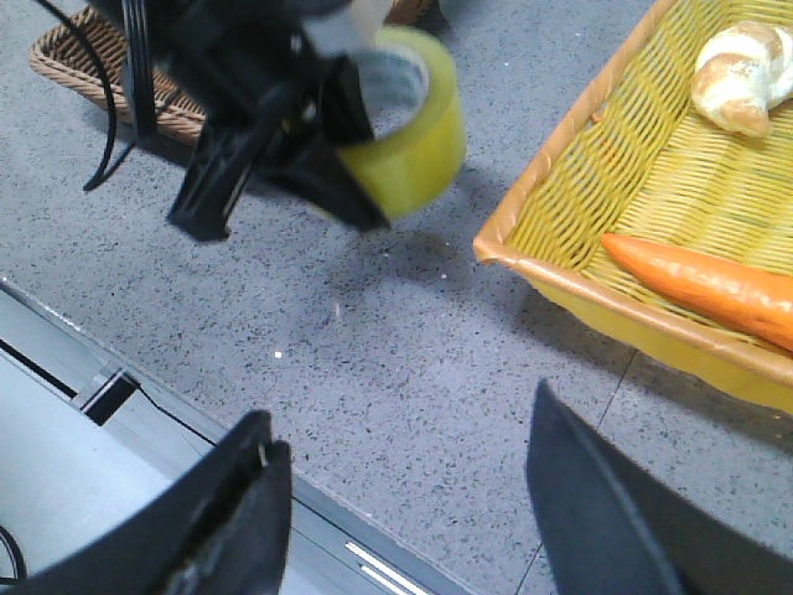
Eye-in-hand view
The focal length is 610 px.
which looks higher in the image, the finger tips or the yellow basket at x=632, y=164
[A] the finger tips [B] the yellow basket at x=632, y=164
B
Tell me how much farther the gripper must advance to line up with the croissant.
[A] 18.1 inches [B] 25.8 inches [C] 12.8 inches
C
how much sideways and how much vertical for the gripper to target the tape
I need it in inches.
0.2 inches to the right and 0.7 inches up
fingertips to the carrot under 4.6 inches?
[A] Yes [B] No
B
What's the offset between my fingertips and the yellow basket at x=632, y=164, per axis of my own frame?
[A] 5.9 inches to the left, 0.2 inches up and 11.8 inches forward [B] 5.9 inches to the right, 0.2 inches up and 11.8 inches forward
B
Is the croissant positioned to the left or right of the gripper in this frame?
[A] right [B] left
A
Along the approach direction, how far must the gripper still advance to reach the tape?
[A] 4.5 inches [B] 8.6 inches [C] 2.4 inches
B
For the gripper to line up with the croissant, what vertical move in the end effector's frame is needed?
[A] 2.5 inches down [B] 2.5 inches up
B
